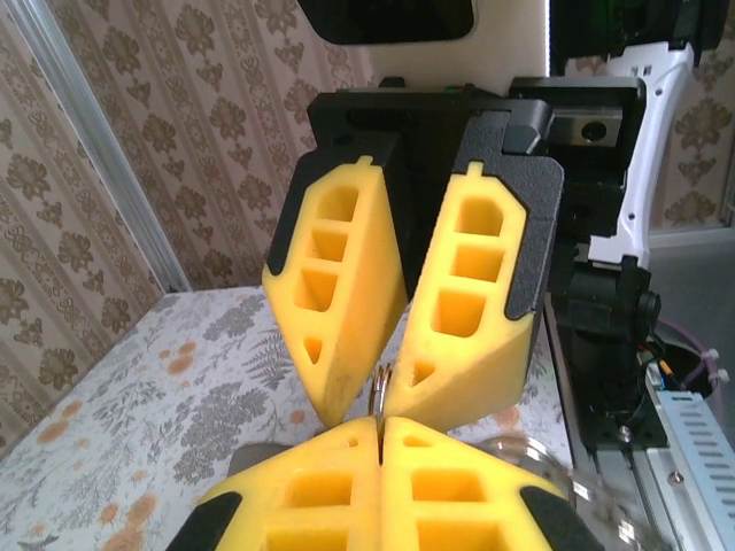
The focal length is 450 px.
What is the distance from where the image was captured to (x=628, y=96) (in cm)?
11.6

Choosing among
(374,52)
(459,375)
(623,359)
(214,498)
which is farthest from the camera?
(623,359)

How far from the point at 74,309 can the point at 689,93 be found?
0.993 m

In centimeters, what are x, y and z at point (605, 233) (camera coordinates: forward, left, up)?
(13.6, -7.2, 1.3)

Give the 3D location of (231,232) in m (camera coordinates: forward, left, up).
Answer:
(0.878, 0.275, 0.086)

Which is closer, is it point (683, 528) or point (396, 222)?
point (396, 222)

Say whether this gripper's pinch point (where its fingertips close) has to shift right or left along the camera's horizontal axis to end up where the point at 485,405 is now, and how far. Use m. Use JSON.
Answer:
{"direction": "right", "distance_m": 0.025}

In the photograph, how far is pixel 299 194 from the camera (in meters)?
0.122

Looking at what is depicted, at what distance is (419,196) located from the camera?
0.478 ft

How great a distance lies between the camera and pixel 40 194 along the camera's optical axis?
2.337 feet

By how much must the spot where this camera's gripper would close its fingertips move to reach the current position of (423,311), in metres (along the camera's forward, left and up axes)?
(0.005, -0.010, 0.027)

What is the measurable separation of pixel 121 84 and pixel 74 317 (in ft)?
1.323

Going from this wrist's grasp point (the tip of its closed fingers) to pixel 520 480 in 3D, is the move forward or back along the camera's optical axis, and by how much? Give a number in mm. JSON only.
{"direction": "back", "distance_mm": 28}

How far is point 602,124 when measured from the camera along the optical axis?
0.119 m

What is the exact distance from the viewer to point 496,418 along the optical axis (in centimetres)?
47.4

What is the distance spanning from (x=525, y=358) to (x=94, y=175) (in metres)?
0.917

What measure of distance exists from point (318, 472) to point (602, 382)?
1.526 feet

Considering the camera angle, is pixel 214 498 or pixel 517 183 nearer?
pixel 214 498

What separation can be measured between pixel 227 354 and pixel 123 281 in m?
0.329

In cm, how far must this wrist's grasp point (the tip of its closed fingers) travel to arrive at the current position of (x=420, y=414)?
1.0

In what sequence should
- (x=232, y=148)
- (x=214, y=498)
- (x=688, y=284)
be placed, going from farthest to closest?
(x=232, y=148) > (x=688, y=284) > (x=214, y=498)

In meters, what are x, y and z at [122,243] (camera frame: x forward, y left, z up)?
(0.859, 0.482, 0.063)

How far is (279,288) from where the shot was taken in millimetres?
112

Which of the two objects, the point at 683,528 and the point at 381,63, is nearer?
the point at 381,63

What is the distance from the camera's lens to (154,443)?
552mm

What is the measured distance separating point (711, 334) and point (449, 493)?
22.60 inches

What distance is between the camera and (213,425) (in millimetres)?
559
